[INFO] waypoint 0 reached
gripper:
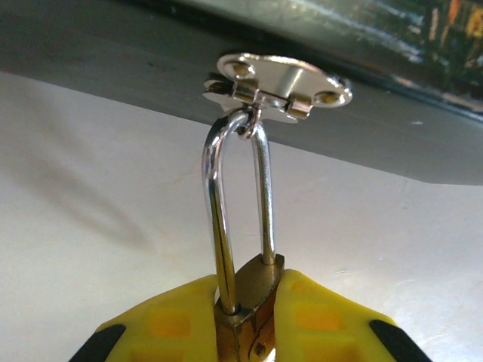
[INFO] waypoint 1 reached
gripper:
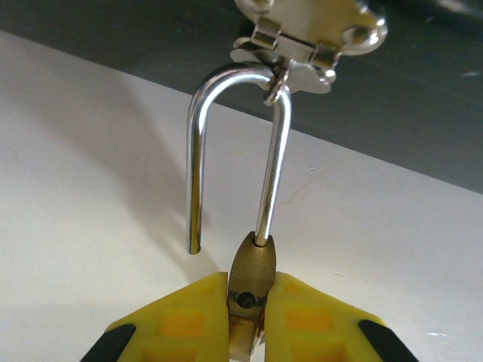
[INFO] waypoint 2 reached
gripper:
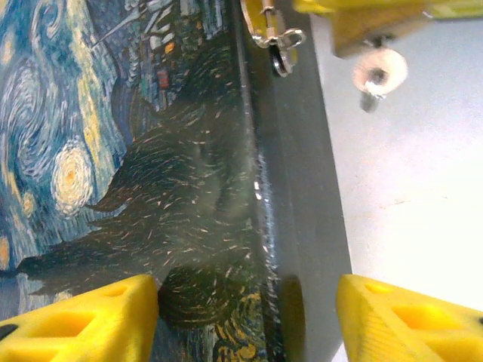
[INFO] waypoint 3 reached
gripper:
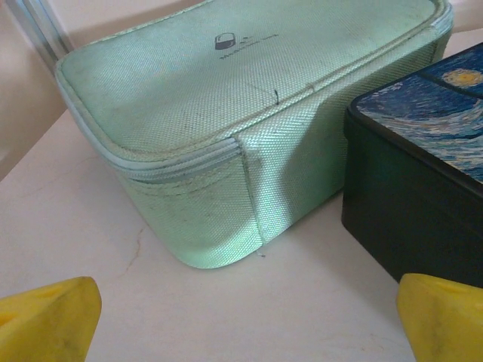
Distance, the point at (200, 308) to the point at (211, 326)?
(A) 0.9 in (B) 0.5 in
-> B
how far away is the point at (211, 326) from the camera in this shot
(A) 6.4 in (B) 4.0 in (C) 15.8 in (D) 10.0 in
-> A
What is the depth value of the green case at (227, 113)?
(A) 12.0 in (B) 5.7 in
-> B
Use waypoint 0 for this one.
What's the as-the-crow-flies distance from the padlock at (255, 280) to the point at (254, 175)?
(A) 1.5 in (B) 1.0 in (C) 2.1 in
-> C
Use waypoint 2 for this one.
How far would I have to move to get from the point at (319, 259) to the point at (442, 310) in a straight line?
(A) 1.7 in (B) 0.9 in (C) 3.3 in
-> A
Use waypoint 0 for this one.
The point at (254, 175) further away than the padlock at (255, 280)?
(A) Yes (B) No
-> A
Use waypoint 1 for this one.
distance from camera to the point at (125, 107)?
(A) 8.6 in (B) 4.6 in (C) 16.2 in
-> B
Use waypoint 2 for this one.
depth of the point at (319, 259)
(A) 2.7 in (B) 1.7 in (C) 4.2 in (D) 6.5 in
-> C
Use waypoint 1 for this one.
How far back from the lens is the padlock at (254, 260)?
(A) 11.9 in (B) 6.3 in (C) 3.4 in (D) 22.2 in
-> C
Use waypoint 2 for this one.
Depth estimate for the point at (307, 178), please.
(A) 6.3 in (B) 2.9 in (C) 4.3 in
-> C
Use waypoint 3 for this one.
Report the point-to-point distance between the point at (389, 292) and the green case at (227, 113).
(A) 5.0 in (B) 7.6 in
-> A
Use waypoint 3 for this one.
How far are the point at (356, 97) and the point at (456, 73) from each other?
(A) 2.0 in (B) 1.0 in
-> A
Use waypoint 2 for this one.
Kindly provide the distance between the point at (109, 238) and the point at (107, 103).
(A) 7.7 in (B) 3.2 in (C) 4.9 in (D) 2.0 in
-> D
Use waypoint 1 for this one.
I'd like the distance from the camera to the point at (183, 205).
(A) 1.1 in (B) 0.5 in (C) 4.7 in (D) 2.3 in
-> C
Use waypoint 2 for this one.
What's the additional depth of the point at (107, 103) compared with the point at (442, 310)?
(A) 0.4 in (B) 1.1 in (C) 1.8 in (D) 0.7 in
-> C
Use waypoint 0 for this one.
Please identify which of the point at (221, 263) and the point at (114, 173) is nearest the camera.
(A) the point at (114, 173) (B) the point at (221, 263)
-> B
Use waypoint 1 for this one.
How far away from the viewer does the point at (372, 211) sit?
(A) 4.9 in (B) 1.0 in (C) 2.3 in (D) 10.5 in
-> A
